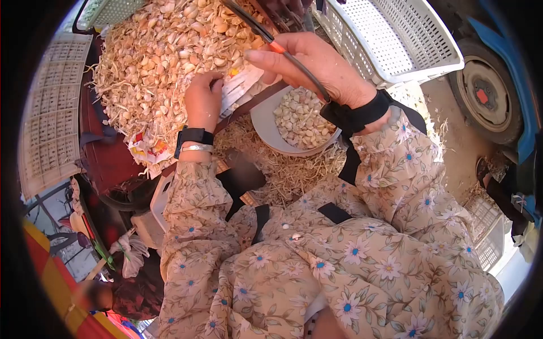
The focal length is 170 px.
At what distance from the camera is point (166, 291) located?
134 millimetres

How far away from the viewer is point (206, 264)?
0.184 metres

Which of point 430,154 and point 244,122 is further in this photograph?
point 244,122

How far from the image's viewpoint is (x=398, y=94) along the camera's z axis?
22.58 inches

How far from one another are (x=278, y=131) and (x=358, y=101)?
506 mm

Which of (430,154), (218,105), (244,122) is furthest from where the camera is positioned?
(244,122)

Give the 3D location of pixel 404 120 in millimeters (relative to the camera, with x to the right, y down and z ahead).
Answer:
(138, -59, 154)

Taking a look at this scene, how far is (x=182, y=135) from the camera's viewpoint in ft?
0.862

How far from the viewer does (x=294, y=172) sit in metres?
0.681

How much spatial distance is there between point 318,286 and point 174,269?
18.1 centimetres

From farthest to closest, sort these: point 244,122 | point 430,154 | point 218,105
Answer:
point 244,122, point 218,105, point 430,154

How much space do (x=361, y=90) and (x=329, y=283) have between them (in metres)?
0.186

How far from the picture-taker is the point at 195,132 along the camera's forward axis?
24.9cm

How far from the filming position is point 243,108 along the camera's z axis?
13.10 inches

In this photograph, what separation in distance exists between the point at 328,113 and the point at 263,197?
593 millimetres

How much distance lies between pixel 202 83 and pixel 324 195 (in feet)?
1.049

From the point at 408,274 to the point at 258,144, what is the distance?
635mm

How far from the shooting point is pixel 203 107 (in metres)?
0.246

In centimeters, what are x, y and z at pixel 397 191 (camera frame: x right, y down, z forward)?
(13.9, 2.3, 17.5)

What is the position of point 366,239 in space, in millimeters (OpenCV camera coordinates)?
(92, 73, 164)

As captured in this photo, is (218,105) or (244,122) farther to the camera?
(244,122)

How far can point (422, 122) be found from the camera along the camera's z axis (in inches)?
8.34
